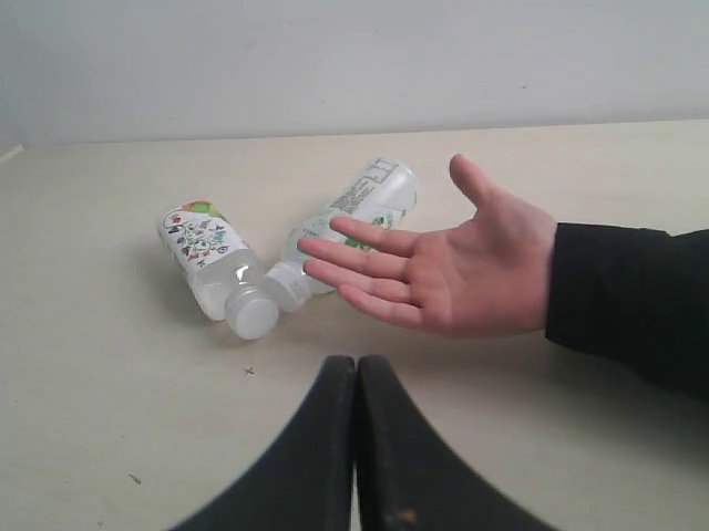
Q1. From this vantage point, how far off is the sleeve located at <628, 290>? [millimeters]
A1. ~277 millimeters.

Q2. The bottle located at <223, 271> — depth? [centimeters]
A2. ~46.3 centimeters.

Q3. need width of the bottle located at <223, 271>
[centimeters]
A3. ~6.1 centimeters.

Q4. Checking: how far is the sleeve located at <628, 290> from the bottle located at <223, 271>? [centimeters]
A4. ~31.0 centimeters.

